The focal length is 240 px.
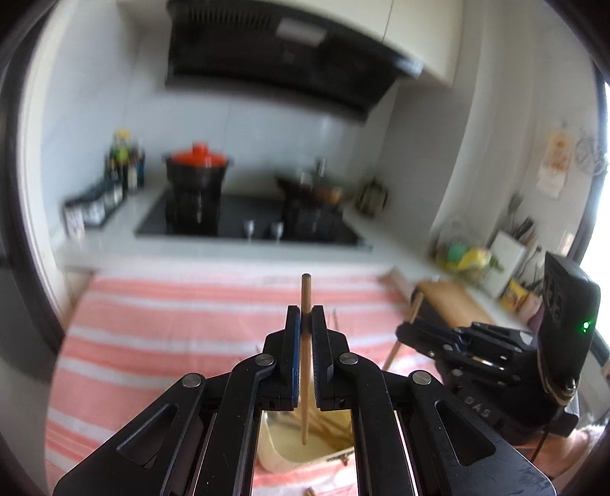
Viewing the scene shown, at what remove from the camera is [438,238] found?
845 mm

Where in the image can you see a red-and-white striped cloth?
[171,335]

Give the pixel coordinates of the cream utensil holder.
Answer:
(282, 457)

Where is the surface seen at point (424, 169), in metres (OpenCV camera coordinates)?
(0.511, -0.351, 0.858)

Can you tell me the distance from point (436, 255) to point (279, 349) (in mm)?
954

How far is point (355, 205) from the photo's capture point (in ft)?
3.959

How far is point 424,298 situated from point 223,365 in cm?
54.3

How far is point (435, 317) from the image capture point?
21.73 inches

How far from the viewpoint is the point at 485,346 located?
111 mm

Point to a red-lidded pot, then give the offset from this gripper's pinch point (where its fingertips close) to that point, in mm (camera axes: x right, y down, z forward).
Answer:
(196,179), offset (-320, -257, 506)

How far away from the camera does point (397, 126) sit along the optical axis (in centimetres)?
98.9

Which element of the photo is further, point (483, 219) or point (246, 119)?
point (246, 119)

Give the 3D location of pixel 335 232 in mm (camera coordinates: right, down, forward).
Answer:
(117, -73, 850)

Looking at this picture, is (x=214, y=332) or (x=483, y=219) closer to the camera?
(x=214, y=332)

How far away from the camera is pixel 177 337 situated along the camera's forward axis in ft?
1.226

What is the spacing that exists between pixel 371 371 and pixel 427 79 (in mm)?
1102

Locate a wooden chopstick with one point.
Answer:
(305, 294)

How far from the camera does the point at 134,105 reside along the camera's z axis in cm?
64.8

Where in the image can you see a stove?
[244, 221]

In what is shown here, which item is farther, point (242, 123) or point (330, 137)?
point (330, 137)

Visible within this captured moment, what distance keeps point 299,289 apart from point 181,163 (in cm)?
49.8

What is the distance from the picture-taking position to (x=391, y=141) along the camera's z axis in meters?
1.037
